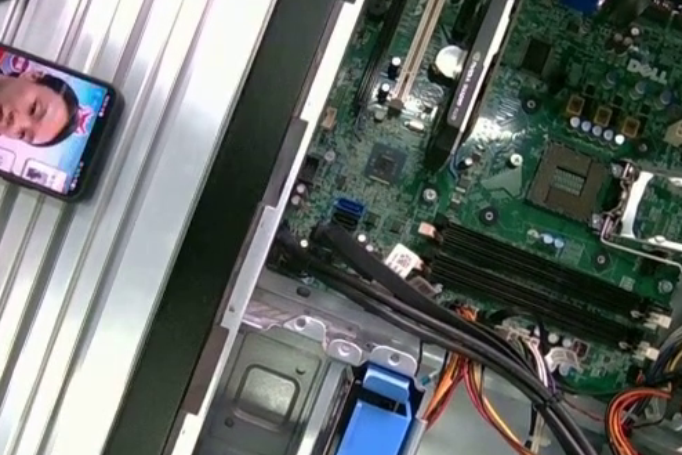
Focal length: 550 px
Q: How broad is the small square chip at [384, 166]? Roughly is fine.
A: 2 cm, roughly.
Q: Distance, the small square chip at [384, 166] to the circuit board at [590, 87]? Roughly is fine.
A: Straight line: 14 cm.
